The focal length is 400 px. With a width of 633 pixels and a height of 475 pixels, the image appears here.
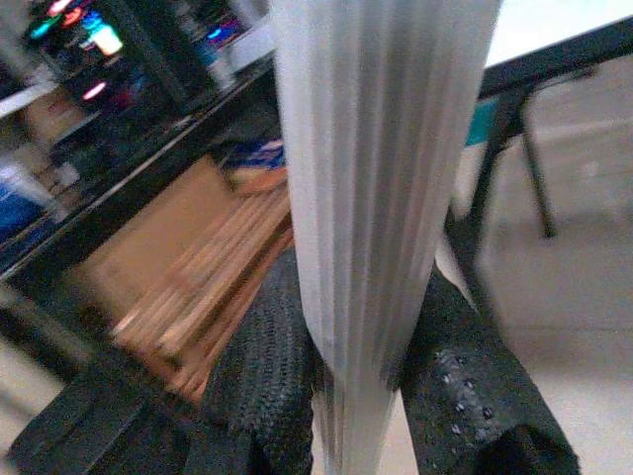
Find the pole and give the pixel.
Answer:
(381, 197)

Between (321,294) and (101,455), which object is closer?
(321,294)

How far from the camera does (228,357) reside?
0.213ft

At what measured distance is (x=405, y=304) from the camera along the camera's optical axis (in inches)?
2.46

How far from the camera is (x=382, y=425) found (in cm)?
9.4

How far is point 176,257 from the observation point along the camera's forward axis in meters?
1.100

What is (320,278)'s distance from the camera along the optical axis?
0.060m

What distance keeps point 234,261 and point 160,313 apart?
0.677ft

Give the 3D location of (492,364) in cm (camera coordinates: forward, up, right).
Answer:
(6.1, -1.9, 2.6)

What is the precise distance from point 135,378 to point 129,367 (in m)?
0.030

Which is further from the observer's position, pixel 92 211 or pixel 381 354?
pixel 92 211

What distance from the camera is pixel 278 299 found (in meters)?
0.072

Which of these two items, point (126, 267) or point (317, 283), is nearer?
point (317, 283)

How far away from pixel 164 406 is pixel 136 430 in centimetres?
8.6

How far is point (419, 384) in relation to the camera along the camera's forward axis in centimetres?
6.8

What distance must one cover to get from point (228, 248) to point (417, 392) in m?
1.012

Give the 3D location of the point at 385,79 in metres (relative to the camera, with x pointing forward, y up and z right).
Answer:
(0.055, 0.022, 0.009)

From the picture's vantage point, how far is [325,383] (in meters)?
0.073
